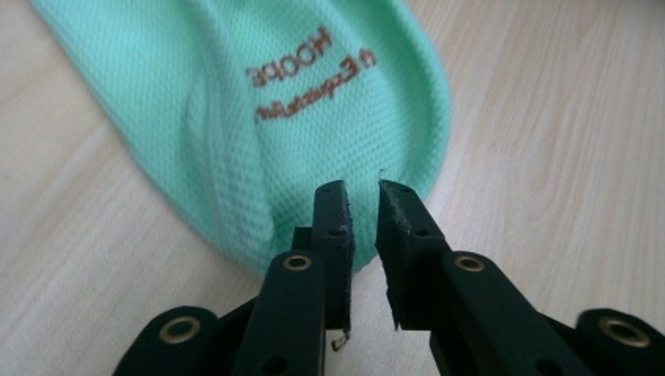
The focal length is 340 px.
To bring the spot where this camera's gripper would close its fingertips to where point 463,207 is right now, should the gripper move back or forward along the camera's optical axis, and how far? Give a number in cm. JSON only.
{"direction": "forward", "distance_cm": 2.5}

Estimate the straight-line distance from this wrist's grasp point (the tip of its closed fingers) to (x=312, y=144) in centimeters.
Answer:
2.7

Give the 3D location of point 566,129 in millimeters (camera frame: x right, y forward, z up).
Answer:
(113, 163, 29)

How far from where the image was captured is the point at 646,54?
0.636 ft

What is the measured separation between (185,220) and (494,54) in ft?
0.530

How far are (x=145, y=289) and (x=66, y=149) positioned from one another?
55 mm

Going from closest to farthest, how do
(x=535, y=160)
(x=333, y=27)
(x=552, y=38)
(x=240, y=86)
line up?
(x=240, y=86), (x=333, y=27), (x=535, y=160), (x=552, y=38)

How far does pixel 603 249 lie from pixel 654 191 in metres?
0.048

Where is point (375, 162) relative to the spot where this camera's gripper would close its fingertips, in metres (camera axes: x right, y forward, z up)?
(0.005, 0.003, 0.016)

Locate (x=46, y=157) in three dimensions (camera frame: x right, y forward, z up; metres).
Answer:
(-0.094, 0.111, 0.010)

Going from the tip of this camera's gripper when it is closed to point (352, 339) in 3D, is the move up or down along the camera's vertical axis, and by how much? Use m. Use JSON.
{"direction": "down", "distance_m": 0.043}

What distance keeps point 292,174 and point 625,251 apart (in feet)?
0.495

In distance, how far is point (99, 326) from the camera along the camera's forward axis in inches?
3.93

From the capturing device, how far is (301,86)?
0.442 ft

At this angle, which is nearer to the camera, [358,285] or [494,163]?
[358,285]

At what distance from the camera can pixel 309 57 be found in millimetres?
137

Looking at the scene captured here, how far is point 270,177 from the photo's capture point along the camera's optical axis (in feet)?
0.335

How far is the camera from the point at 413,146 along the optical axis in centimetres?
12.5

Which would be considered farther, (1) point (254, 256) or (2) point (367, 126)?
(2) point (367, 126)

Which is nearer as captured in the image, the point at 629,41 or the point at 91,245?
the point at 91,245

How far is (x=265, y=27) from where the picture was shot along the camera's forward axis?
0.138 m

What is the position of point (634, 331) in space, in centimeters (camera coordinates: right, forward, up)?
(4.9, 5.5, -2.3)

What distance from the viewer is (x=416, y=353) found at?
117 millimetres

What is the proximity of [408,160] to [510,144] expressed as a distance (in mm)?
62

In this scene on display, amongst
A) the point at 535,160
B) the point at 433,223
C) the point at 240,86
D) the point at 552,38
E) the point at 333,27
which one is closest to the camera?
the point at 433,223

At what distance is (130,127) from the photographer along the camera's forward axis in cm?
11.8

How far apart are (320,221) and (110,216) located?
74 mm
